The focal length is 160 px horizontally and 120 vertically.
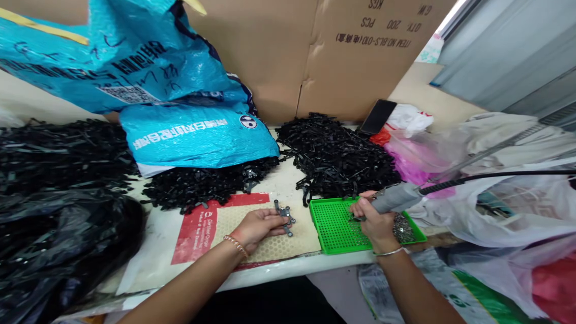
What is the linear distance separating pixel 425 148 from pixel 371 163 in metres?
0.223

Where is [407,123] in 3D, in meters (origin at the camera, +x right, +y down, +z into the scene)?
(0.421, -0.180, 0.550)

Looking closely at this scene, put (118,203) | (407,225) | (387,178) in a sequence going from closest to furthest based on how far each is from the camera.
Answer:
(118,203) < (407,225) < (387,178)

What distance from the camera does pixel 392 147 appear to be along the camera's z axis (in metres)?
0.506

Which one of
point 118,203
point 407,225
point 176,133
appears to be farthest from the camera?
point 407,225

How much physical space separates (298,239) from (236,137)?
1.138 feet

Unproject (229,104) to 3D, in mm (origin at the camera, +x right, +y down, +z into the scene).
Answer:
(-171, -224, 455)

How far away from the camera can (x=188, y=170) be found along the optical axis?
1.326ft

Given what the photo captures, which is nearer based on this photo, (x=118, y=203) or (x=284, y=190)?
(x=118, y=203)

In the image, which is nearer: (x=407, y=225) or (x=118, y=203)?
(x=118, y=203)

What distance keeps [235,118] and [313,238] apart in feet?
1.411

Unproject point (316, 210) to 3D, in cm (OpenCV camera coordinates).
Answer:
(7.5, 16.7, 42.6)

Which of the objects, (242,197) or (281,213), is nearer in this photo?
(281,213)

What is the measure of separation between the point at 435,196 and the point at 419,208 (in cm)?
6.1

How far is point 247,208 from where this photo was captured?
40.6cm

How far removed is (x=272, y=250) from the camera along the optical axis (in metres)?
0.343

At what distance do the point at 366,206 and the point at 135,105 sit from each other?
0.576m

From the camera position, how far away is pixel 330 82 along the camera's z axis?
50.1cm

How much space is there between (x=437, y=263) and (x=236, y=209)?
83.6 cm

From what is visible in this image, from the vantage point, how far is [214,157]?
0.372 meters

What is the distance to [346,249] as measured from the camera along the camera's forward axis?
364 millimetres

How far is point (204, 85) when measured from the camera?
1.110 feet

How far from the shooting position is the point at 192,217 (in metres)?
0.399
